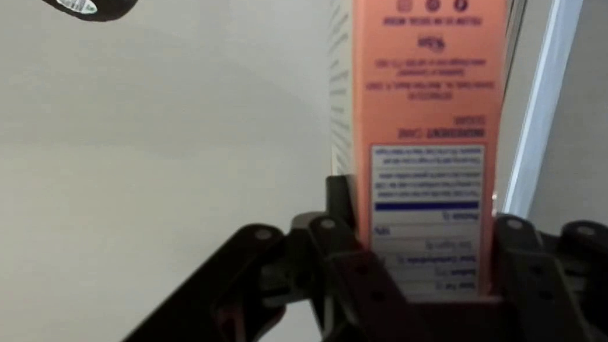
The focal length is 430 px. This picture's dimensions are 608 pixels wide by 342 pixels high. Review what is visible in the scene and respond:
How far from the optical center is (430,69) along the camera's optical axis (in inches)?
4.39

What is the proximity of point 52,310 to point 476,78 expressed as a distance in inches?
25.66

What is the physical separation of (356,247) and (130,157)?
56.3cm

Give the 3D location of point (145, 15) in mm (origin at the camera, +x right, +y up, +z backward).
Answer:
(-214, 210, -581)

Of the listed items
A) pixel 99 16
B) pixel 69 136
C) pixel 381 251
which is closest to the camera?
pixel 381 251

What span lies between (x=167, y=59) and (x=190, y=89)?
2.32 inches

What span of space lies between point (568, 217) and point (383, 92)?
9.412ft

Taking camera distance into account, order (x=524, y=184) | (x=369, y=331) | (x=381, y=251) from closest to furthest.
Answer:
(x=369, y=331) → (x=381, y=251) → (x=524, y=184)

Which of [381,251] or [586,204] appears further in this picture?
[586,204]

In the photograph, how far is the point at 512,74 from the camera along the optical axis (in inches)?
82.12

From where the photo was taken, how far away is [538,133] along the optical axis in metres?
2.244

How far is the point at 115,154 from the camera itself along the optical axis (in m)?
0.596

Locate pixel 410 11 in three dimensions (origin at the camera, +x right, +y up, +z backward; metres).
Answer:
(0.027, 0.041, -0.109)

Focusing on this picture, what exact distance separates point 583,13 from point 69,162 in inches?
110.73

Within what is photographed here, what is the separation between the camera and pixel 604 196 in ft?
7.942

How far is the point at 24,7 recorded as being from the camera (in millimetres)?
483

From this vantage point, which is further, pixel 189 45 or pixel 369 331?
pixel 189 45

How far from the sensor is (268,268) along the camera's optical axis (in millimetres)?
114

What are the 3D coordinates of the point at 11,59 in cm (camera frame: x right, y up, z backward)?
(-32.6, 12.5, -48.5)

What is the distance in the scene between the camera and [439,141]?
0.378 feet

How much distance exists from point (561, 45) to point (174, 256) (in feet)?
7.481

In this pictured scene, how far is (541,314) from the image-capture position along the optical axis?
8.1 centimetres

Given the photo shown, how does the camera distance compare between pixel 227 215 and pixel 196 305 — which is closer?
pixel 196 305
